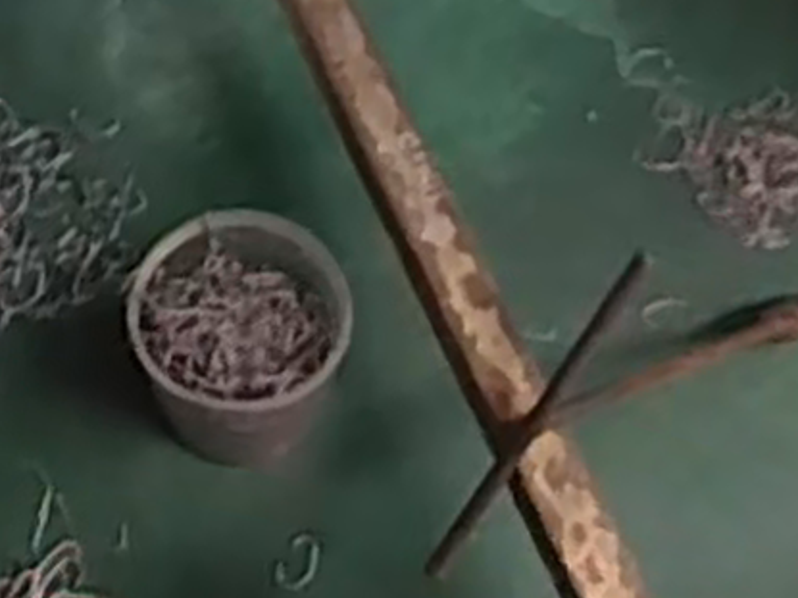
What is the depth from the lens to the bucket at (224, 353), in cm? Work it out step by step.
Edges: (239, 208), (237, 468)
Real size parallel to the image plane: about 13.6 cm
Apparent size = sqrt((239 - 237)^2 + (468 - 208)^2) = 260 px
Focal length: about 1530 px
Depth = focal length * real size / apparent size = 1530 * 13.6 / 260 = 80.0 cm
